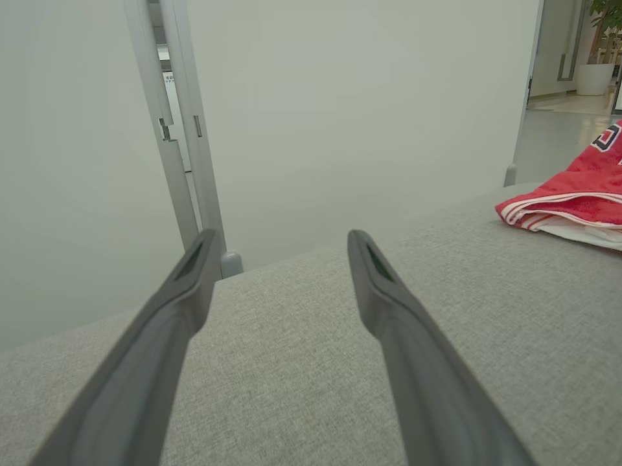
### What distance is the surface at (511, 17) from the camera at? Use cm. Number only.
78.8

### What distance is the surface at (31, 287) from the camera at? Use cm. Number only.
45.7

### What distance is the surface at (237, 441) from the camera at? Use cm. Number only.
15.5

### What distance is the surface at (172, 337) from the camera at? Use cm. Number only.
6.7

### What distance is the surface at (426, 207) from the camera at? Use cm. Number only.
86.6

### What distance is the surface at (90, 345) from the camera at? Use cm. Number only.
22.3

